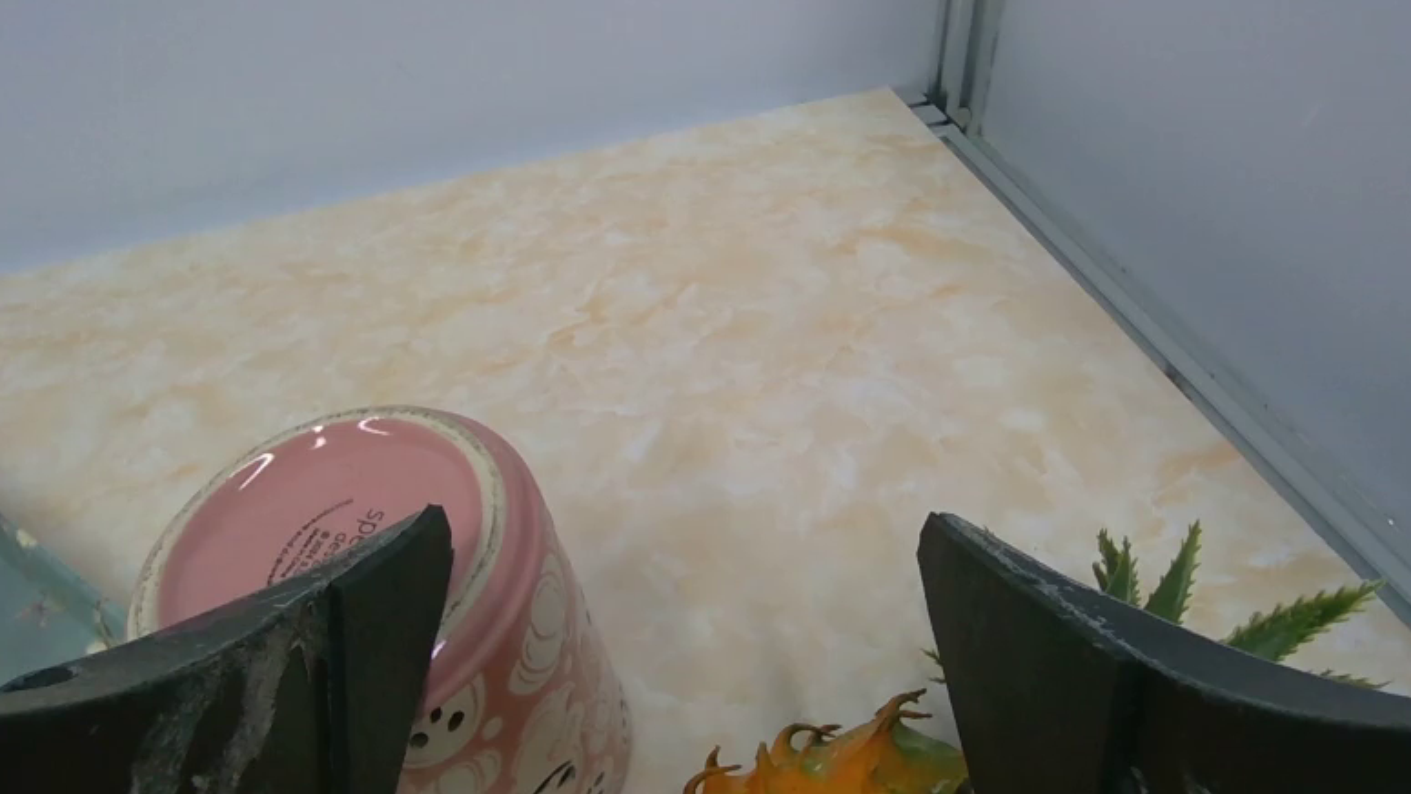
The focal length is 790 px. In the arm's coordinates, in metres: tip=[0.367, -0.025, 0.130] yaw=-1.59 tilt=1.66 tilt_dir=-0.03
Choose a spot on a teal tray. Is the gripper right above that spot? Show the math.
Teal tray: pixel (22, 618)
Where the gripper would land: (734, 777)
Error right in the picture ~ -0.261 m
Error up in the picture ~ 0.064 m
Picture right, in the arm's axes = (cos(yaw), sin(yaw)) = (cos(-1.59), sin(-1.59)) = (-0.019, -1.000)
Picture up, in the arm's axes = (-sin(yaw), cos(yaw)) = (1.000, -0.019)
Move = error right * picture right + error up * picture up = -0.261 * (-0.019, -1.000) + 0.064 * (1.000, -0.019) = (0.069, 0.260) m
Goal = tip + move = (0.367, -0.025) + (0.069, 0.260) = (0.436, 0.235) m
Length of the move = sqrt(0.069**2 + 0.260**2) = 0.269 m
Lined up (within 0.02 m)? 0.269 >= 0.02, so no
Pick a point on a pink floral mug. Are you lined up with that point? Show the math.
Pink floral mug: pixel (521, 732)
Where the gripper would land: (734, 777)
Error right in the picture ~ -0.040 m
Error up in the picture ~ -0.019 m (measured parallel to the ground, though from here the point appears above the landing spot)
Picture right, in the arm's axes = (cos(yaw), sin(yaw)) = (cos(-1.59), sin(-1.59)) = (-0.019, -1.000)
Picture up, in the arm's axes = (-sin(yaw), cos(yaw)) = (1.000, -0.019)
Move = error right * picture right + error up * picture up = -0.040 * (-0.019, -1.000) + (-0.019) * (1.000, -0.019) = (-0.018, 0.040) m
Goal = tip + move = (0.367, -0.025) + (-0.018, 0.040) = (0.349, 0.015) m
Length of the move = sqrt((-0.018)**2 + 0.040**2) = 0.044 m
Lined up (within 0.02 m)? 0.044 >= 0.02, so no
